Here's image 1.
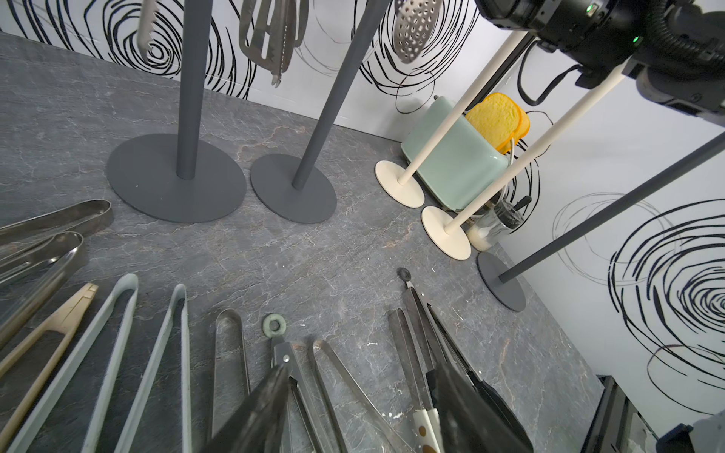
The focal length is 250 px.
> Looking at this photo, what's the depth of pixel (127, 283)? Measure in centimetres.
22
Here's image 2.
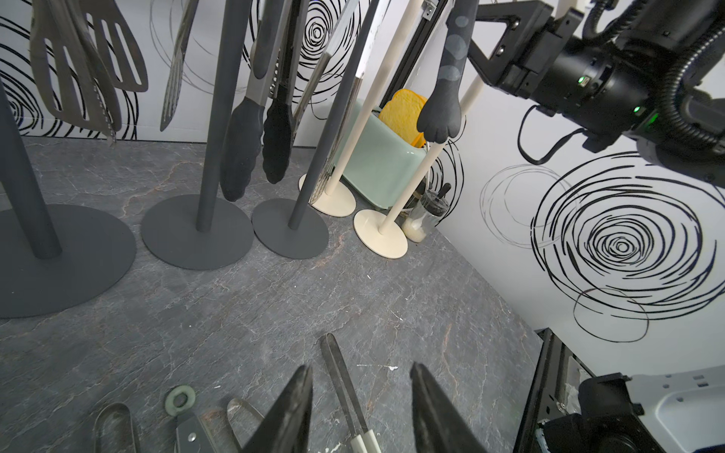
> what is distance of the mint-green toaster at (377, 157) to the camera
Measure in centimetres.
58
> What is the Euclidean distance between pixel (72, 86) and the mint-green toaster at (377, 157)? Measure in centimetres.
47
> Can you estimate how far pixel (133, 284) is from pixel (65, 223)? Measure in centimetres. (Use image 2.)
11
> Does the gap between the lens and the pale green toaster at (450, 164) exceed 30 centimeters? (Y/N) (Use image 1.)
Y
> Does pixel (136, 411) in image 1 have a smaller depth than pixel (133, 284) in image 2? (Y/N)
Y
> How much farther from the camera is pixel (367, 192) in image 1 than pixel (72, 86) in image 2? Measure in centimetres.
33
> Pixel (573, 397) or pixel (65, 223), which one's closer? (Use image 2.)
pixel (65, 223)
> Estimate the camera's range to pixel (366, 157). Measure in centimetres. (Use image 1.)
59
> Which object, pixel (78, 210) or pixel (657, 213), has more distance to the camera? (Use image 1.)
pixel (657, 213)
